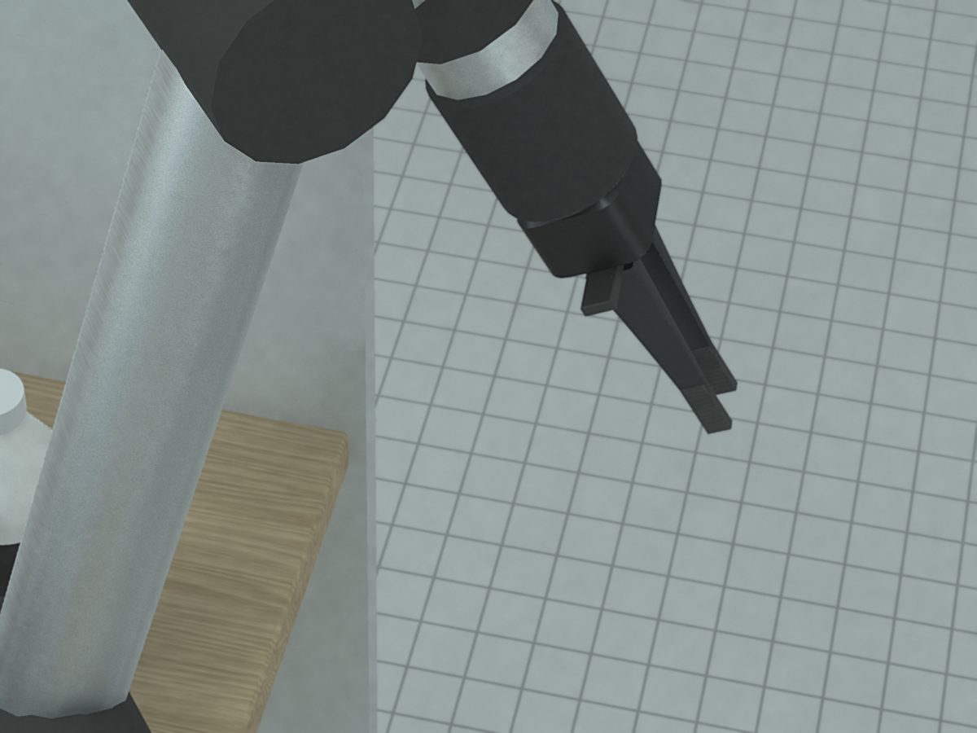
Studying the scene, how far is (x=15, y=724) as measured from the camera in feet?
3.61

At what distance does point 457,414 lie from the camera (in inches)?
97.96

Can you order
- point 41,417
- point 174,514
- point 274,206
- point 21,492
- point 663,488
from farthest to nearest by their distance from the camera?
point 663,488, point 41,417, point 21,492, point 174,514, point 274,206

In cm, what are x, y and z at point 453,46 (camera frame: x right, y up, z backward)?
(-1.4, 12.6, -104.6)

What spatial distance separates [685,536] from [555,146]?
4.384 feet

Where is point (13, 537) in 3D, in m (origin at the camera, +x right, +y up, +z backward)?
(-0.218, -0.078, -1.219)

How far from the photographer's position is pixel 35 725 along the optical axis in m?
1.09

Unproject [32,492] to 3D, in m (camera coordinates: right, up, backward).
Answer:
(-0.208, -0.057, -1.211)

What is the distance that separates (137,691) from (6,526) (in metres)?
0.13

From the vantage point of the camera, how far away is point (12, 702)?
43.30 inches

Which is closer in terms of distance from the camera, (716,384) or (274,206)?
(274,206)

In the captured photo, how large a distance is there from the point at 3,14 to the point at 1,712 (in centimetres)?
34.4

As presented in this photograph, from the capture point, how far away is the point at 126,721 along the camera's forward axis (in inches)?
43.68

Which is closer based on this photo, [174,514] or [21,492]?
[174,514]

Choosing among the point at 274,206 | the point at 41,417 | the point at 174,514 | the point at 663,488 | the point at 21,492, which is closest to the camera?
the point at 274,206

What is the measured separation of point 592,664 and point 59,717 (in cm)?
122.7

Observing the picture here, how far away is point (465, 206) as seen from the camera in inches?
105.74

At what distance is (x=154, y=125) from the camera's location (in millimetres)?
940

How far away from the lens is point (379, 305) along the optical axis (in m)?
2.58

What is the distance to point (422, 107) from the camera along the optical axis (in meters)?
2.79

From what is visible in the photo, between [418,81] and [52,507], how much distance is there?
1815 millimetres

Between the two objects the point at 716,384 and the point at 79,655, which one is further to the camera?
the point at 716,384

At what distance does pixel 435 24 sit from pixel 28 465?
31.3 cm
